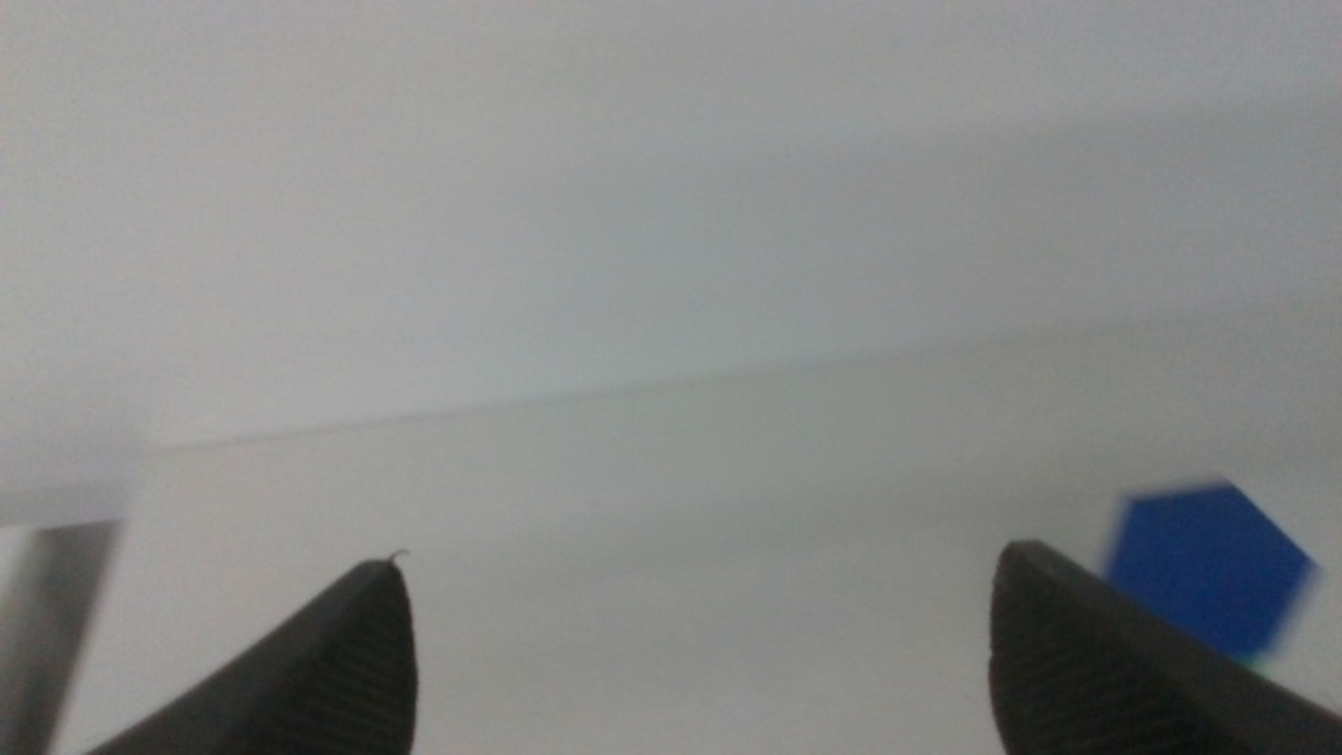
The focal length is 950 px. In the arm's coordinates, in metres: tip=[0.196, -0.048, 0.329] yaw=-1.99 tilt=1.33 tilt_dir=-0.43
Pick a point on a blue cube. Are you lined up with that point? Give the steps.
Blue cube: at (1204, 567)
Spot straight below the gripper: below the image
Error right in the image ≈ 0.201 m
Error up in the image ≈ 0.168 m
Image right, in the arm's axes = (cos(yaw), sin(yaw)) = (cos(-1.99), sin(-1.99)) = (-0.407, -0.913)
Image up, in the arm's axes = (-sin(yaw), cos(yaw)) = (0.913, -0.407)
Move = error right × image right + error up × image up = 0.201 × (-0.407, -0.913) + 0.168 × (0.913, -0.407) = (0.072, -0.252) m
Goal = tip + move = (0.196, -0.048) + (0.072, -0.252) = (0.268, -0.300) m
Length of the move = √(0.072² + (-0.252)²) = 0.262 m
Lined up (within 0.02 m)? 0.262 ≥ 0.02, so no
